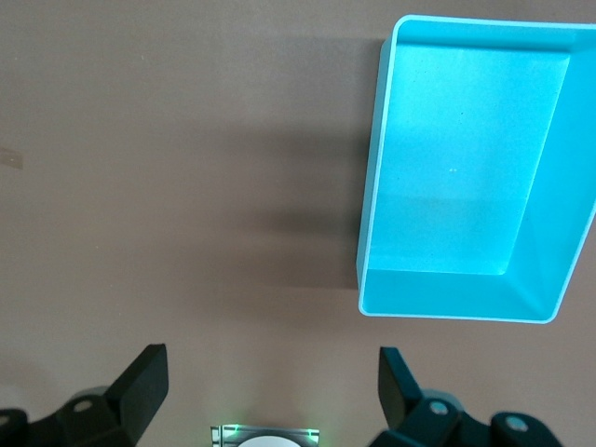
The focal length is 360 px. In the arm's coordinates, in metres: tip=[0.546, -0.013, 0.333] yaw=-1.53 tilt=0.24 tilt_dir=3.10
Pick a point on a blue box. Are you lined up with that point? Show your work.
Blue box: at (480, 188)
Spot straight below the gripper: (294, 183)
Error right in the picture ~ 0.249 m
Error up in the picture ~ -0.008 m
Picture right, in the arm's axes = (cos(yaw), sin(yaw)) = (cos(-1.53), sin(-1.53)) = (0.041, -0.999)
Picture up, in the arm's axes = (-sin(yaw), cos(yaw)) = (0.999, 0.041)
Move = error right * picture right + error up * picture up = 0.249 * (0.041, -0.999) + (-0.008) * (0.999, 0.041) = (0.002, -0.249) m
Goal = tip + move = (0.546, -0.013) + (0.002, -0.249) = (0.548, -0.262) m
Distance to move = sqrt(0.002**2 + (-0.249)**2) = 0.249 m
Lined up (within 0.02 m)? 0.249 >= 0.02, so no
